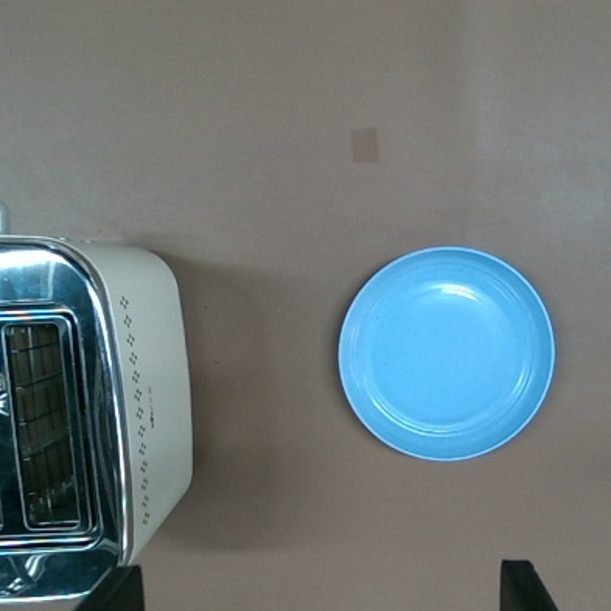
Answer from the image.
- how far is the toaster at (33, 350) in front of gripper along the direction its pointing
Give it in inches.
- The toaster at (33, 350) is 9.5 inches ahead.
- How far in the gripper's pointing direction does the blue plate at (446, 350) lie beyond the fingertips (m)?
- Around 0.408 metres to go.
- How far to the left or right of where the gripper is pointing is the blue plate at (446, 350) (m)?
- Probably 0.088 metres to the right.
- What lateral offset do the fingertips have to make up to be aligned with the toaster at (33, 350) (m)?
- Close to 0.212 metres to the left.
